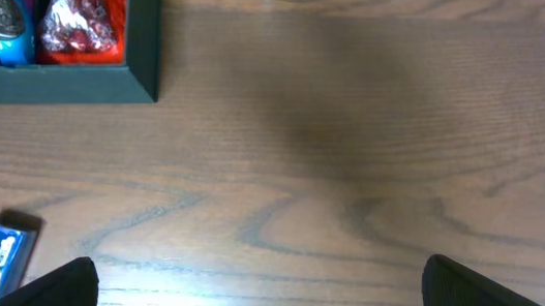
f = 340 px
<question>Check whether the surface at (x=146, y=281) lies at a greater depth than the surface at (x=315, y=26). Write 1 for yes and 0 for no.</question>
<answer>0</answer>
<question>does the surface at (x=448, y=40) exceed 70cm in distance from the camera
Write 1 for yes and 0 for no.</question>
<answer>0</answer>
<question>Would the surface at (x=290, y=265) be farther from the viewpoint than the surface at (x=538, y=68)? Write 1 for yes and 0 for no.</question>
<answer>0</answer>
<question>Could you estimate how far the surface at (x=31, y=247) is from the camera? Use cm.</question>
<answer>26.9</answer>
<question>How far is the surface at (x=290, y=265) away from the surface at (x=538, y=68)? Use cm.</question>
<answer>31.4</answer>
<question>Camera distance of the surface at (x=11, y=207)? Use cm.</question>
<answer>27.6</answer>
